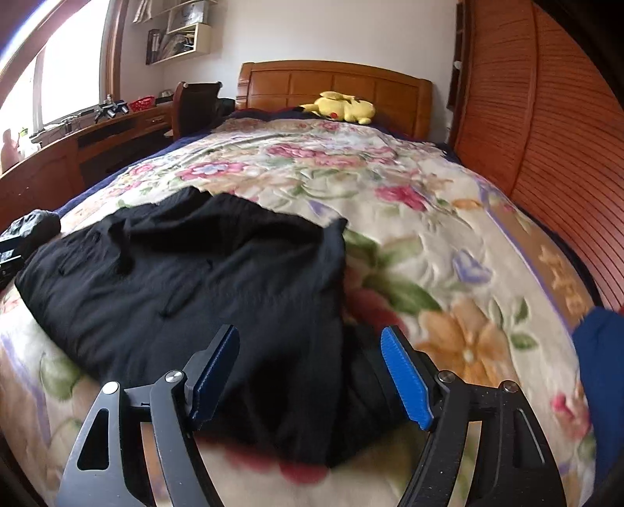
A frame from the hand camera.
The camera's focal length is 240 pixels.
Tell me how far into the scene the spot at [412, 455] sits, measured from the camera.
Answer:
13.9 centimeters.
Which has the larger distance to the camera, the spot at [270, 135] or the spot at [437, 321]?
Answer:
The spot at [270, 135].
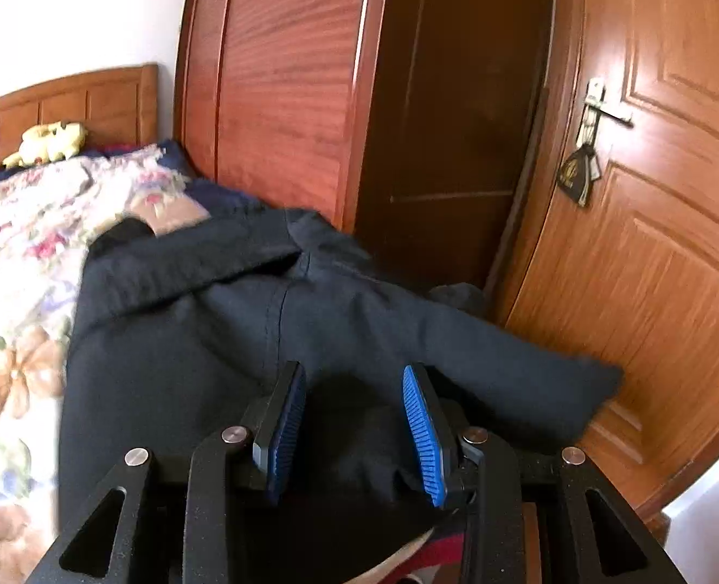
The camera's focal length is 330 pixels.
Tell me how far into the scene the spot at [544, 207] sits, measured from the camera.
Answer:
69.2 centimeters.
Which has the larger distance to the camera, the spot at [587, 114] or the spot at [411, 82]?
Answer:
The spot at [587, 114].
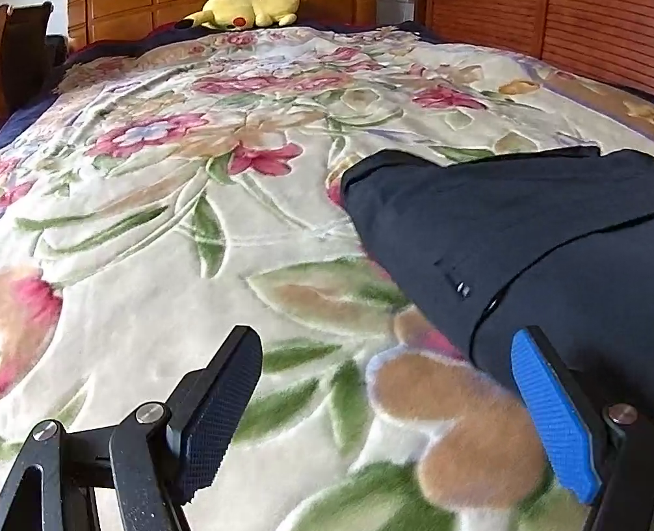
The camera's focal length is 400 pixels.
Tell me how far into the scene the spot at [222, 511] sits, measured from the camera.
Answer:
15.2 centimeters.
Which has the larger distance to the camera, the spot at [641, 197] or the spot at [563, 379]?
Answer:
The spot at [641, 197].
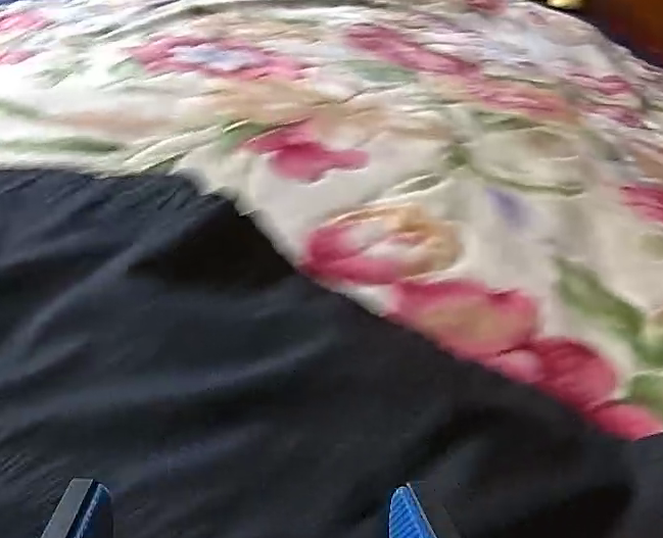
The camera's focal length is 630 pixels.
Tell me how far into the scene the spot at [425, 67] sits, measured from the camera.
Answer:
72.7 centimeters.
Which has the larger distance to the camera, the spot at [228, 367] or the spot at [83, 81]?
Answer:
The spot at [83, 81].
